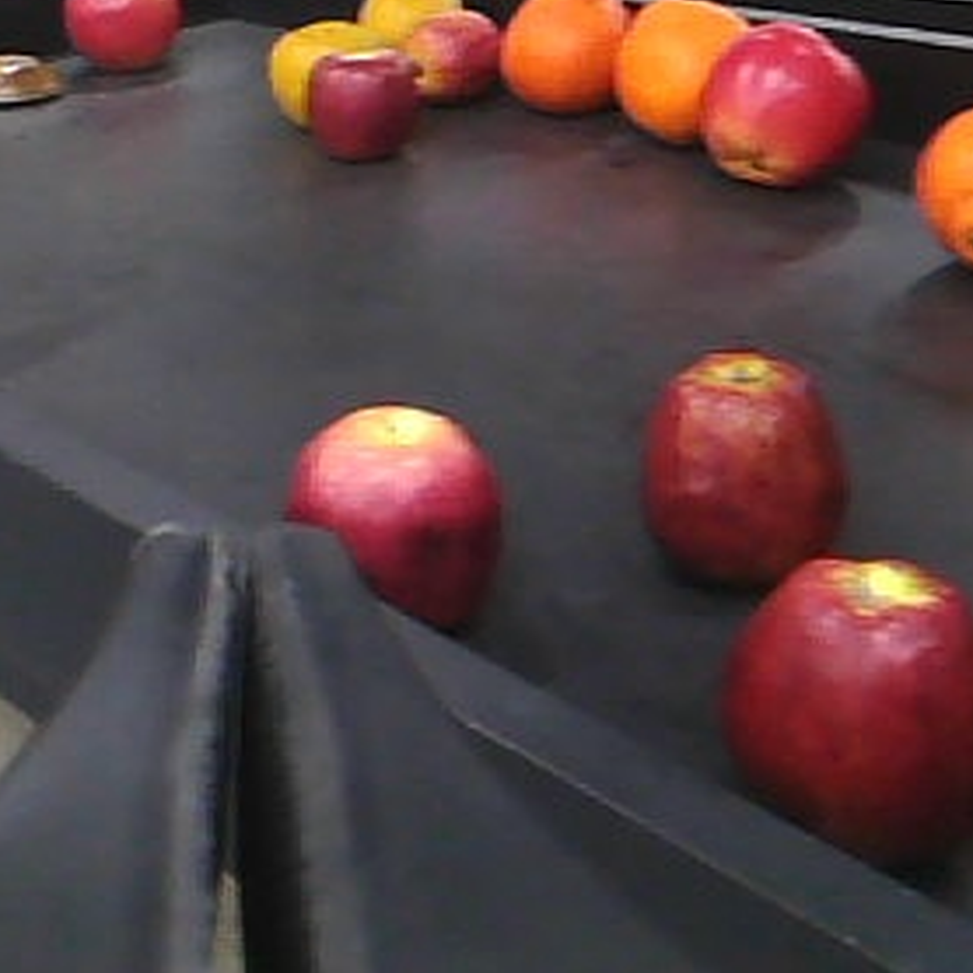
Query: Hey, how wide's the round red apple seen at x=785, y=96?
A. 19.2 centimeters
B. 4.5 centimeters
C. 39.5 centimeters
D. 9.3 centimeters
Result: D
